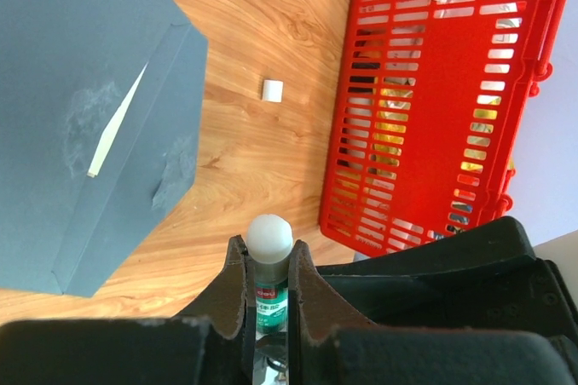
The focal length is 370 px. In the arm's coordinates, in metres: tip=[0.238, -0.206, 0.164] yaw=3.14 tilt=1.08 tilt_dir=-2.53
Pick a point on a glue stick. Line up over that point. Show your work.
Glue stick: at (268, 239)
Where the gripper would land: (62, 177)
Offset right in the image ≈ -0.024 m, after correcting for the viewing angle (in raw pixels, the point is right of the landing spot)
Offset up in the image ≈ 0.016 m, after correcting for the viewing angle (in raw pixels, the point is below the landing spot)
Image right, in the arm's axes = (cos(yaw), sin(yaw)) = (cos(3.14), sin(3.14)) = (-1.000, 0.002)
Image up, in the arm's axes = (-sin(yaw), cos(yaw)) = (-0.002, -1.000)
Move = offset right × image right + offset up × image up = -0.024 × (-1.000, 0.002) + 0.016 × (-0.002, -1.000) = (0.024, -0.016) m
New position = tip + move = (0.238, -0.206) + (0.024, -0.016) = (0.262, -0.222) m
Length of the move = √(0.024² + (-0.016)²) = 0.029 m
Lined up before moving (within 0.02 m)? 0.029 ≥ 0.02, so no
